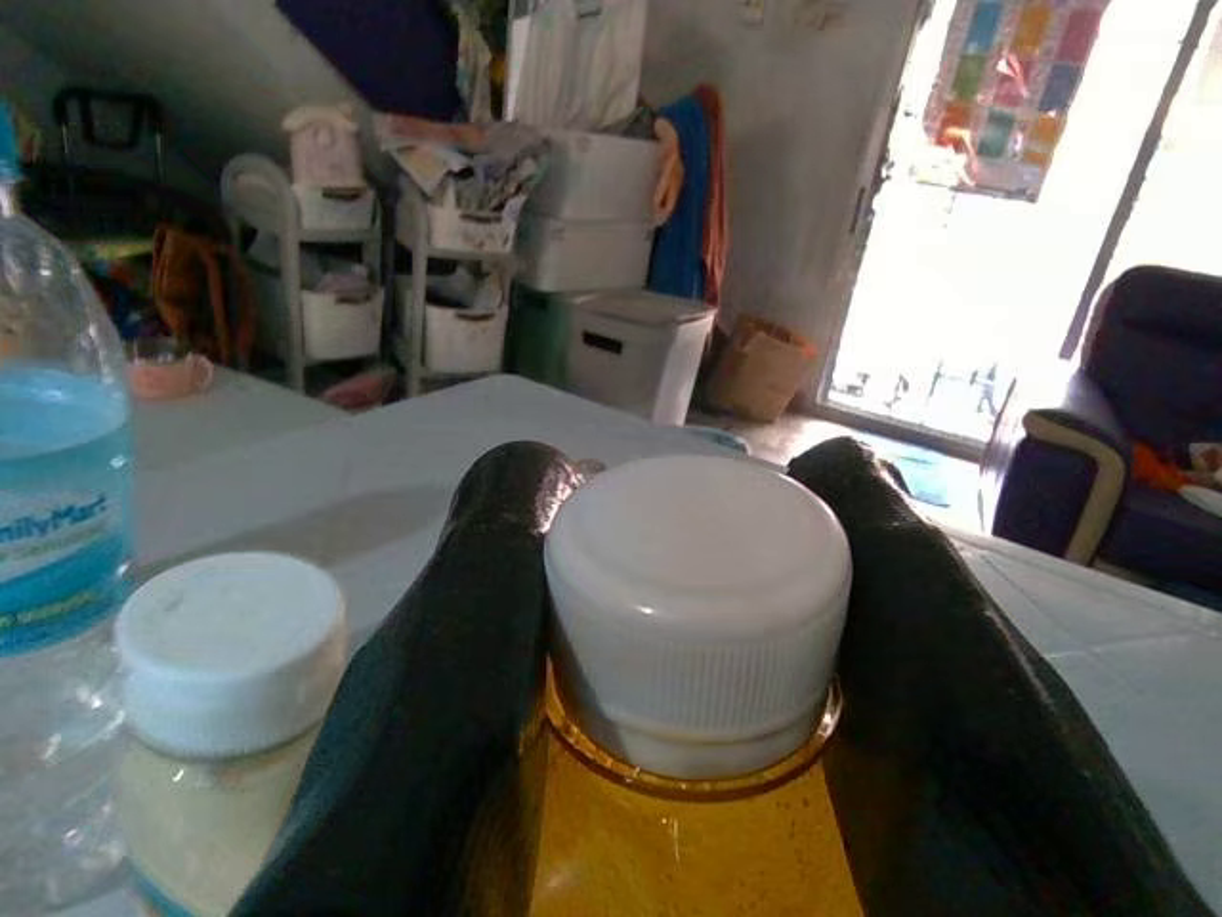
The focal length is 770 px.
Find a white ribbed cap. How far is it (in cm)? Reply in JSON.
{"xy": [697, 572], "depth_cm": 6.4}
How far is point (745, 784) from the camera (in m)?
0.067
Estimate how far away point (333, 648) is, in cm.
14.3
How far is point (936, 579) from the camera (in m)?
0.066
